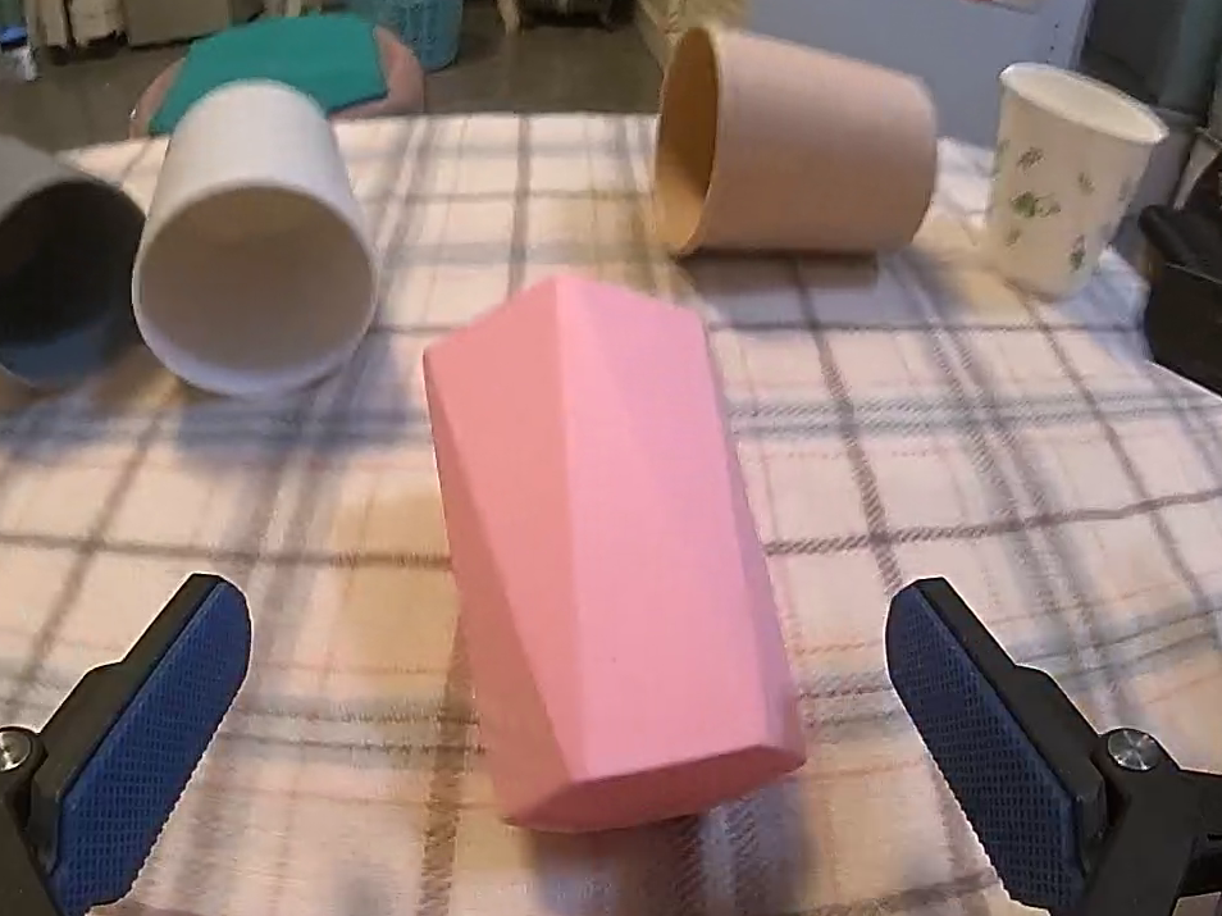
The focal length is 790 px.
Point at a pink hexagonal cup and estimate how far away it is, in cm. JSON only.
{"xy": [628, 660], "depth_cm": 11.0}
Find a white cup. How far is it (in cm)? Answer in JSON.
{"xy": [258, 261], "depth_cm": 20.9}
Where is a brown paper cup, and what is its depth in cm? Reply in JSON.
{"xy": [784, 145], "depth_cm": 24.5}
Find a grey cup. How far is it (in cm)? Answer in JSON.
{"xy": [30, 244], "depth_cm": 25.0}
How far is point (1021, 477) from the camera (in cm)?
20.6
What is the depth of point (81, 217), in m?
0.24
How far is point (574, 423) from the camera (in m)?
0.14
